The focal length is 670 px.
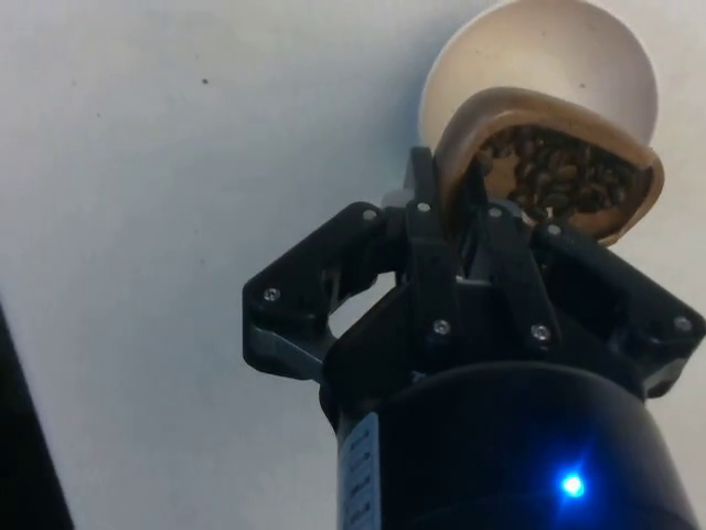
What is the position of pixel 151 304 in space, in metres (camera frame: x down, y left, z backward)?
(0.019, 0.145, -0.477)

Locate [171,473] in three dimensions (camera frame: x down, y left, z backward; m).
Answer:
(0.161, 0.152, -0.556)

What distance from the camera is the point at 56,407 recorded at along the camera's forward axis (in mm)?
533

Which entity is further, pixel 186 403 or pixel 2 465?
pixel 2 465

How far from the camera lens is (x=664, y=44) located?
0.364 meters

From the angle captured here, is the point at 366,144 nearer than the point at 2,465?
Yes

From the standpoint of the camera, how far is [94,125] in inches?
16.46

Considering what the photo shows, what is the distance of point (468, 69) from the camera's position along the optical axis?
37.1 centimetres

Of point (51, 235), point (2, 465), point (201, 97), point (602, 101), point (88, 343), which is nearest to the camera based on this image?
point (602, 101)

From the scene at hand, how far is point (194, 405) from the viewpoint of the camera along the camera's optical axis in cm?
51.9

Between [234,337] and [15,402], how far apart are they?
199 millimetres

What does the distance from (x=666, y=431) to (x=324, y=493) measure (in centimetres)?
26.5

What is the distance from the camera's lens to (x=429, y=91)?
0.337 metres

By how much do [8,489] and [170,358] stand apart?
0.757 ft

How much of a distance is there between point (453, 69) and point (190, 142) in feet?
0.550

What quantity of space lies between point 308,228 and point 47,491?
351 mm

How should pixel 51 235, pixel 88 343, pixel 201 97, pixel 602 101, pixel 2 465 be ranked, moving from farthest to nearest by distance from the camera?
pixel 2 465
pixel 88 343
pixel 51 235
pixel 201 97
pixel 602 101

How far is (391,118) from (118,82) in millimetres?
164

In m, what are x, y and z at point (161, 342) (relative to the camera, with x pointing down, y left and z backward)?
(0.048, 0.142, -0.493)

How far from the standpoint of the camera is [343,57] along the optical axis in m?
0.385

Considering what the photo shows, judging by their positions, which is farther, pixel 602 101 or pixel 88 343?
pixel 88 343

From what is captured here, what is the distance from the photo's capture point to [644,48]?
33.5 cm

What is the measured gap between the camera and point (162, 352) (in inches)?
19.57
